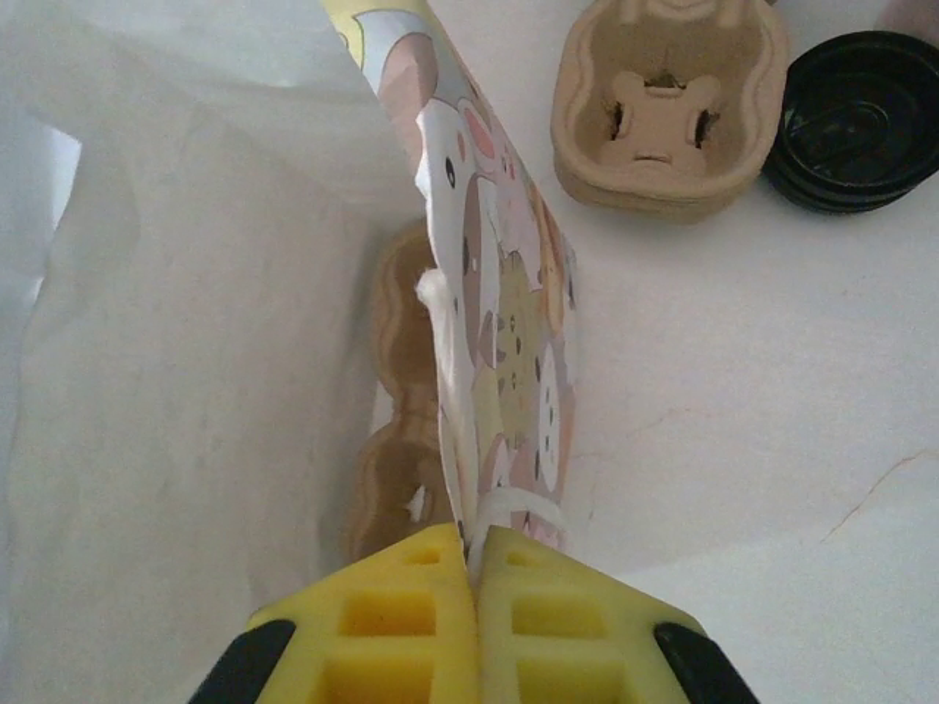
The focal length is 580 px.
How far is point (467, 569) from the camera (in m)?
0.08
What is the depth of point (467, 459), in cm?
7.9
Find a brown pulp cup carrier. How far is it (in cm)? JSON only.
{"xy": [669, 88], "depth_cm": 31.4}
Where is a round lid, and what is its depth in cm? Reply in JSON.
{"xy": [856, 145], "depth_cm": 30.5}
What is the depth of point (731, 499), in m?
0.32
